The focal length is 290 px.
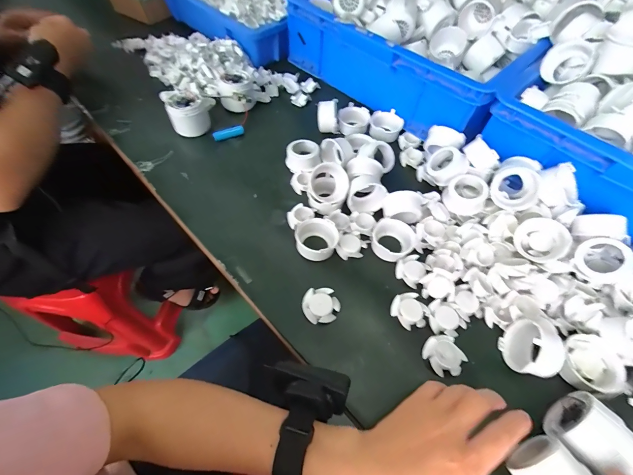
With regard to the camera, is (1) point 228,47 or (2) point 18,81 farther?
(1) point 228,47

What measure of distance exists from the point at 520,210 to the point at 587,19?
0.288m

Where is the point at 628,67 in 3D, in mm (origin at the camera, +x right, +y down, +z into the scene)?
(387, -210, 361)

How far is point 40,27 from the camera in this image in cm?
48.6

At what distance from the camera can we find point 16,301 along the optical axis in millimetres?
674

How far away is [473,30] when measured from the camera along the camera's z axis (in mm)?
554

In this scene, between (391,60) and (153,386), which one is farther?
(391,60)

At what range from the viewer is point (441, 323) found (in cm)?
32.8

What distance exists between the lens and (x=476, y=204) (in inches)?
15.13

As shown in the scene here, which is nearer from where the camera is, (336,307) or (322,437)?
(322,437)

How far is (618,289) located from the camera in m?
0.336

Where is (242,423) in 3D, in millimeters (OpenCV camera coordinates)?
(-63, 158, 246)

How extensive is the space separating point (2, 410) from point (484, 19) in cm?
81.7

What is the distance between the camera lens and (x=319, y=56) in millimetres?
583

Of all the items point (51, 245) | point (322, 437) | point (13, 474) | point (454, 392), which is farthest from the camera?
point (51, 245)

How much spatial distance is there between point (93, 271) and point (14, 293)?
136 millimetres

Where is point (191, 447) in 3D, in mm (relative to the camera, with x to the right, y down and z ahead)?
(-103, 174, 241)

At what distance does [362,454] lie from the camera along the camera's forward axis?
0.226 metres

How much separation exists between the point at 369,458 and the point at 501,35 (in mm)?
648

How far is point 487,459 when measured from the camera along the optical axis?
0.217m

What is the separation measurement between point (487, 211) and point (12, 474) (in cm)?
50.1

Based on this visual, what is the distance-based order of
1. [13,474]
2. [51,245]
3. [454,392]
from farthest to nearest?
[51,245] → [454,392] → [13,474]

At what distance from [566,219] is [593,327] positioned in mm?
136
